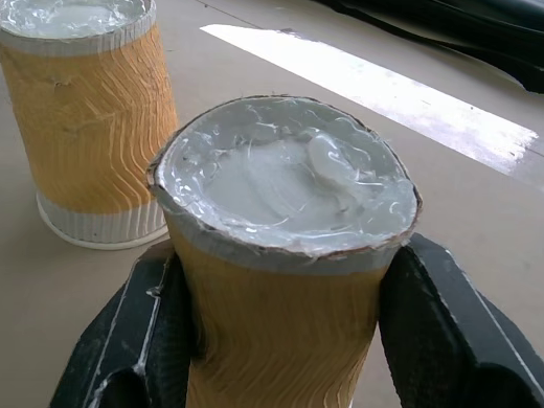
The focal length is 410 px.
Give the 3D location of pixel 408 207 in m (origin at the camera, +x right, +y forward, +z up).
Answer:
(0.025, 0.079, -0.001)

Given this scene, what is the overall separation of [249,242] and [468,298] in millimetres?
36

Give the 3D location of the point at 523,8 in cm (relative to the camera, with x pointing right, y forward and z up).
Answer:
(19.6, 33.2, 15.3)

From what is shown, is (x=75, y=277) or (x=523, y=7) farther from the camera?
(x=523, y=7)

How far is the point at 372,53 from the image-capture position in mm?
309

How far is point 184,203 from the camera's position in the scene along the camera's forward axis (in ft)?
0.240

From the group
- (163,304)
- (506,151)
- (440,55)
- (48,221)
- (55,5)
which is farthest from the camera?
(440,55)

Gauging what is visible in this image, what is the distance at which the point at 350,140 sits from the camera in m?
0.095

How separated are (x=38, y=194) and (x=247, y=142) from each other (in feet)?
0.377

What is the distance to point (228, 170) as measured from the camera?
0.282ft

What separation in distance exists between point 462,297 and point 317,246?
25 millimetres

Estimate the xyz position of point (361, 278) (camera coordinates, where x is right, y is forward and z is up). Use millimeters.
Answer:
(16, 74, -13)

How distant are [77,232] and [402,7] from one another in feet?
1.073

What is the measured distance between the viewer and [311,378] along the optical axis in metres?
0.084

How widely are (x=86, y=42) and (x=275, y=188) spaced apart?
82 mm

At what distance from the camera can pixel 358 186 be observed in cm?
8.4

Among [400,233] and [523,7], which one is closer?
[400,233]

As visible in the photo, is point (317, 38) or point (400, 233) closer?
point (400, 233)

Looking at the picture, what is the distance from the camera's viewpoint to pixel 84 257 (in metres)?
0.157

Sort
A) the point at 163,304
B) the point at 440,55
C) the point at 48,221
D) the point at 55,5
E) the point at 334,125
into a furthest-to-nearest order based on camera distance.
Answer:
the point at 440,55 → the point at 48,221 → the point at 55,5 → the point at 334,125 → the point at 163,304

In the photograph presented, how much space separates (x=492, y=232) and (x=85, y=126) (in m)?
0.170

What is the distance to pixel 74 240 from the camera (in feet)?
0.531

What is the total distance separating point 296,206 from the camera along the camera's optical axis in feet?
0.259
